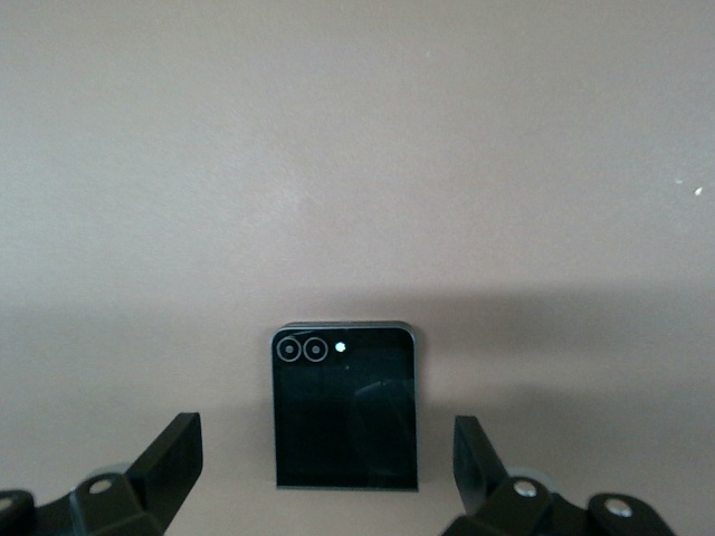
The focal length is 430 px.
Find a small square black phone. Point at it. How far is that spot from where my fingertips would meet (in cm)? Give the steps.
Where the fingertips would meet: pixel (331, 427), depth ≈ 16.4 cm
Small square black phone: pixel (343, 374), depth ≈ 22.0 cm
Ahead = object depth - fingertip depth = 22.0 - 16.4 = 5.6 cm
Right of the fingertips ≈ 0.2 cm
Down from the fingertips ≈ -0.7 cm
Total distance = sqrt(ahead^2 + right^2 + down^2) = sqrt(5.6^2 + 0.2^2 + (-0.7)^2) = 5.6 cm
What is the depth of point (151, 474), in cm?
11.4
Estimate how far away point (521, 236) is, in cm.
21.8
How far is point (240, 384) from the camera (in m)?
0.24
